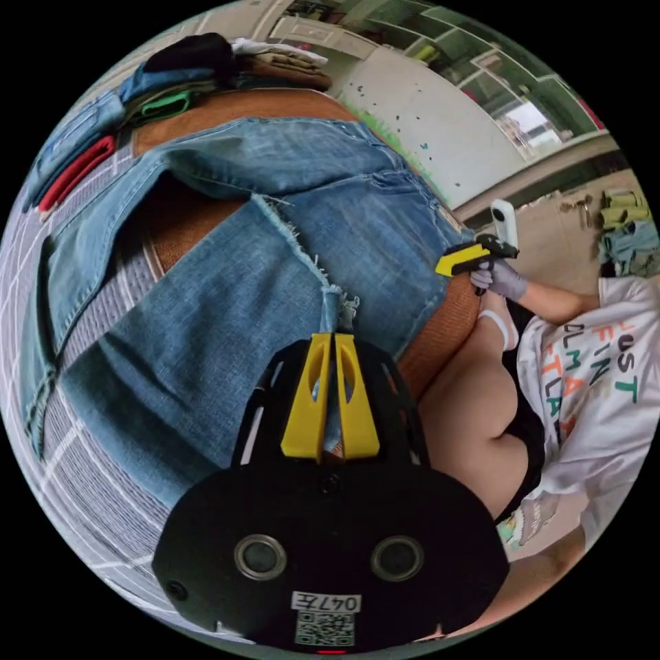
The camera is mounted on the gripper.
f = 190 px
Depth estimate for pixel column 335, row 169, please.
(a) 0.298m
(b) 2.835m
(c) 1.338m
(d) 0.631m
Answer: (a)
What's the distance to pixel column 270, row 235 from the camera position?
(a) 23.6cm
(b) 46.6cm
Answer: (a)
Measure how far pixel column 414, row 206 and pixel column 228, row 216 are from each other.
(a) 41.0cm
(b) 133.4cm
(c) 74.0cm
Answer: (a)
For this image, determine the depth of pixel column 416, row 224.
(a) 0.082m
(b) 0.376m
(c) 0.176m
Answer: (b)
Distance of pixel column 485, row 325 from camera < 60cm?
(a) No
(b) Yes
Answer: (b)
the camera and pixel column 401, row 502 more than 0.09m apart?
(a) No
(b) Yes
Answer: (a)
